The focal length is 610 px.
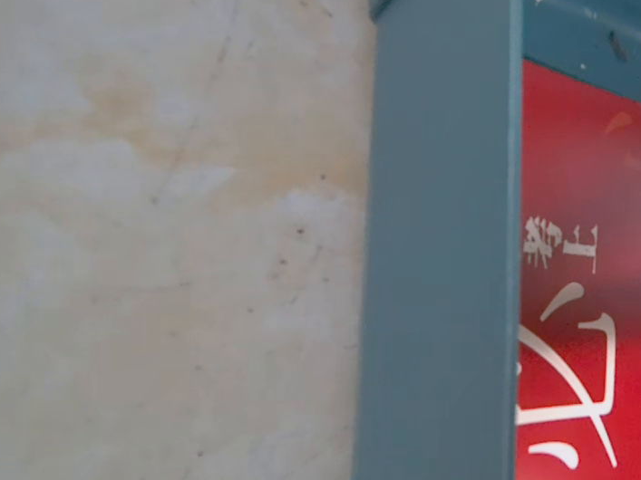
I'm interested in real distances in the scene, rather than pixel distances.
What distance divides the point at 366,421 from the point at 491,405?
4.5 centimetres

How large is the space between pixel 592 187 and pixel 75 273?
97 mm

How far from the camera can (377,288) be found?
11.7cm

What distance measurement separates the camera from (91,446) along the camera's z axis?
11.9 centimetres

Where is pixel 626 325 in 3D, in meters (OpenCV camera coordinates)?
(0.070, 0.019, 0.130)

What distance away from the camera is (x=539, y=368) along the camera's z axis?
0.125 metres

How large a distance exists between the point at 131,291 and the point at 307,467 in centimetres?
4.3

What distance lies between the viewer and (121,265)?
0.121 metres

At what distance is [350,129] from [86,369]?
0.195ft

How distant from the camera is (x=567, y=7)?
0.128m

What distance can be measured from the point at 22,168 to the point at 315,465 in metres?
0.067

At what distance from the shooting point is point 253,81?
128mm

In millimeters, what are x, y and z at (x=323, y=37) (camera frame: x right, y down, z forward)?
(2, -38, 131)

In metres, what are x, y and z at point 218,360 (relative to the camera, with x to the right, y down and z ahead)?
(-0.016, 0.020, 0.124)

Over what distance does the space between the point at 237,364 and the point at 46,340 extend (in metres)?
0.028

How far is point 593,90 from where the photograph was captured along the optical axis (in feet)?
0.421

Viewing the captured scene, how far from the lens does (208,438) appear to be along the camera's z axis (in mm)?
123

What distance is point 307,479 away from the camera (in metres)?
0.126
